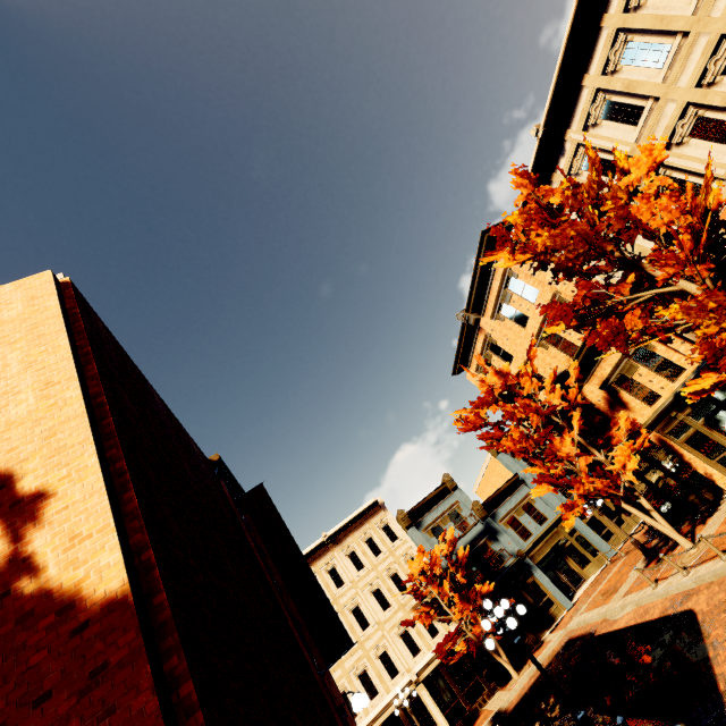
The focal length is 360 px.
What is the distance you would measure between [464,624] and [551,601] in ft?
23.4

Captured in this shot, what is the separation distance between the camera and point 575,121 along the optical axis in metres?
14.2

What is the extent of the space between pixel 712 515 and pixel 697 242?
45.8ft

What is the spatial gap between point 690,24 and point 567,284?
9.00m

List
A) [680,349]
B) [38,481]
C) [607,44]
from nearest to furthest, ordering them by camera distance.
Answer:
[38,481], [607,44], [680,349]

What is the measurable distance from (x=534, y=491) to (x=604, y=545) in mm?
14960

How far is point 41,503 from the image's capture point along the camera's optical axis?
355 centimetres

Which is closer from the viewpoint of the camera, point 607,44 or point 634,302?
point 634,302

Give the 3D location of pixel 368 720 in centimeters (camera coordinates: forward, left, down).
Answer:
(2091, -29, 2061)

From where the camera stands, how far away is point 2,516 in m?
3.47

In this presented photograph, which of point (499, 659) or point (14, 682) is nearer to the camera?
point (14, 682)

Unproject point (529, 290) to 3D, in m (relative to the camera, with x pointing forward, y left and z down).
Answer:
(19.56, -8.96, -3.88)

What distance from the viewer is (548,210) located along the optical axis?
30.8ft

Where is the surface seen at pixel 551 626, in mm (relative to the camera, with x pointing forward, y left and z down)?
(23172, -12057, 16836)

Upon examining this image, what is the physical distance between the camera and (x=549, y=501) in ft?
92.9

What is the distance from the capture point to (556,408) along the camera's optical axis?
55.3 feet

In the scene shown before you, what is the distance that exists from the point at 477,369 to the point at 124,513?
24.5 m

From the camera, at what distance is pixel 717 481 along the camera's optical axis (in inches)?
620

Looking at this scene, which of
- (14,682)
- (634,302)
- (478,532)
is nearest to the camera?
(14,682)

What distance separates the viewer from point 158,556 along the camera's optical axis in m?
3.46

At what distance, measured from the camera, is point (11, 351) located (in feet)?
16.6

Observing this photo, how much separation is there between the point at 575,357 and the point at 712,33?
39.7 ft

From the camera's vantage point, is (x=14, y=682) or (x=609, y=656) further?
(x=609, y=656)
